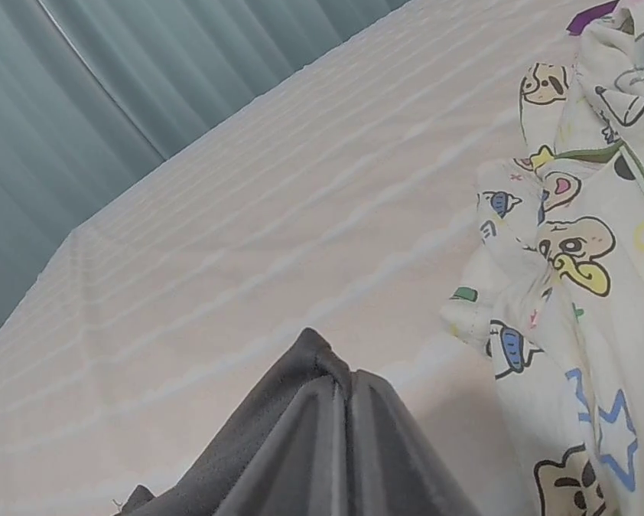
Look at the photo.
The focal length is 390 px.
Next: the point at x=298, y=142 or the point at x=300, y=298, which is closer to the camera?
the point at x=300, y=298
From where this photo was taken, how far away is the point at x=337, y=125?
around 48.6 centimetres
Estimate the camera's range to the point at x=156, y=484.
around 24.0 centimetres
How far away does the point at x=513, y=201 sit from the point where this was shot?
around 20.3 centimetres
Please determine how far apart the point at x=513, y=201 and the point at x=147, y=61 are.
around 137.3 centimetres
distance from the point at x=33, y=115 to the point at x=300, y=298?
around 156.1 centimetres
